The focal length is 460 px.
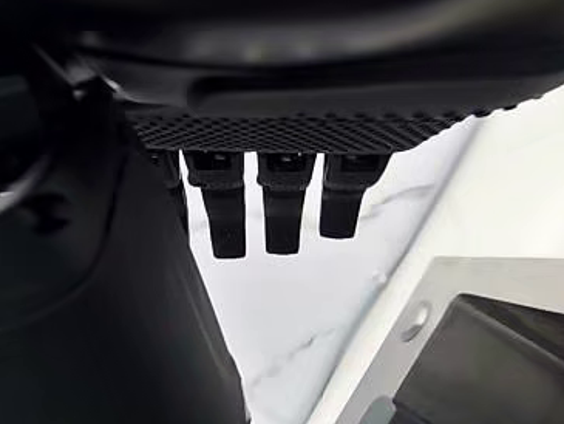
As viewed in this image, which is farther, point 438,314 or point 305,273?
point 305,273

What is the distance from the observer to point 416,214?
1.637 feet

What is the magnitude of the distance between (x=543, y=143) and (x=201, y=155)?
0.339 meters

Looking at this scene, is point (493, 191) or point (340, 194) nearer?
point (340, 194)

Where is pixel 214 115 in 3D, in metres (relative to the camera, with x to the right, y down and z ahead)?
(-0.010, -0.013, 0.065)

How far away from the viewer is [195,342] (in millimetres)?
66

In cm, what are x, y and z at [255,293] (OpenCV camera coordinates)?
(-2.9, 9.1, 51.0)

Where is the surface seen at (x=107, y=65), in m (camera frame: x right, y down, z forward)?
(-0.021, -0.017, 0.054)

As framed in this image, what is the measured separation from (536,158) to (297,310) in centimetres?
27.0

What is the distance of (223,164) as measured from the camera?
0.143 m

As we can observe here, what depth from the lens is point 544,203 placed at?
1.143ft

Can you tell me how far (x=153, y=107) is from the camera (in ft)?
0.212

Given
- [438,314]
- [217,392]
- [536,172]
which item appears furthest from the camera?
[536,172]

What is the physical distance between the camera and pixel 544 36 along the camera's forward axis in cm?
5.7

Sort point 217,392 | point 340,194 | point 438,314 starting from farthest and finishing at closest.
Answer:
point 438,314 > point 340,194 > point 217,392

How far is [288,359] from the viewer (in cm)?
50.8

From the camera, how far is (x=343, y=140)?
8.6cm

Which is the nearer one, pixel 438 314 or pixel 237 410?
pixel 237 410

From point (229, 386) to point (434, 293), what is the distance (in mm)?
194

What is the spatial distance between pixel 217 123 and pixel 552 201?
33.6 centimetres

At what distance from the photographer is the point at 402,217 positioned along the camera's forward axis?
1.642 ft

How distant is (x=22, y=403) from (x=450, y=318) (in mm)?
206
